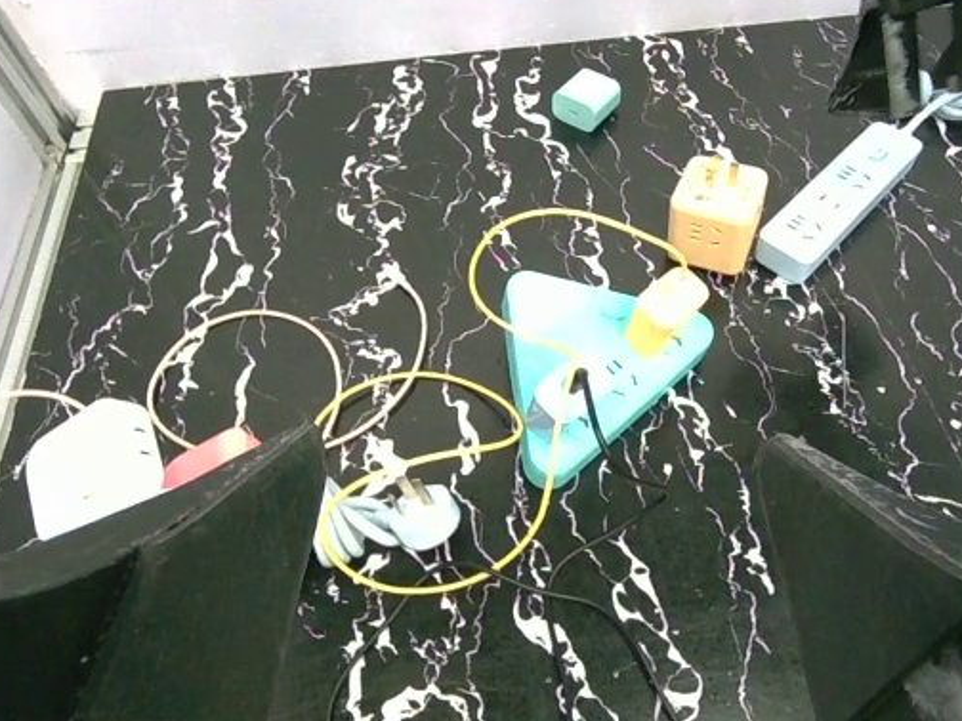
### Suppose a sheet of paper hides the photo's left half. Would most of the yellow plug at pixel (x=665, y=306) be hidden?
No

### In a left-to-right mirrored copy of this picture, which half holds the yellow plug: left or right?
Left

